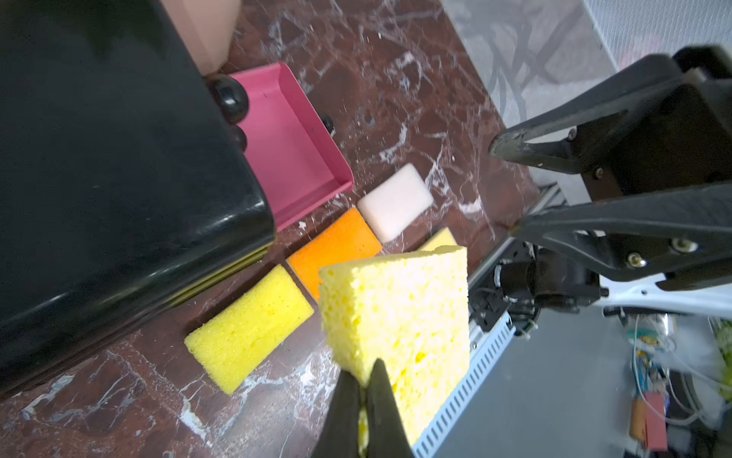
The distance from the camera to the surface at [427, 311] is 0.110 m.
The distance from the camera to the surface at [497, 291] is 0.457 m.
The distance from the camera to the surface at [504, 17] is 0.556 m.
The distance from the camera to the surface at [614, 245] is 0.138 m.
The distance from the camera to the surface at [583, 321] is 0.564 m.
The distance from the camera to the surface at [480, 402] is 0.410 m.
